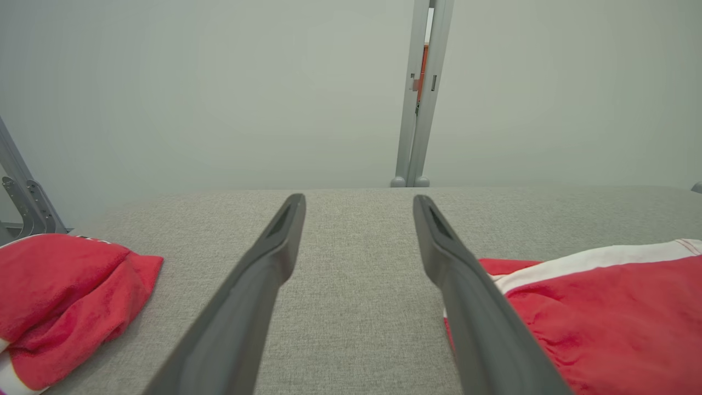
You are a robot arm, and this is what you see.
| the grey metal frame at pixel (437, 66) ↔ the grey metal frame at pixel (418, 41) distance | 0.070 m |
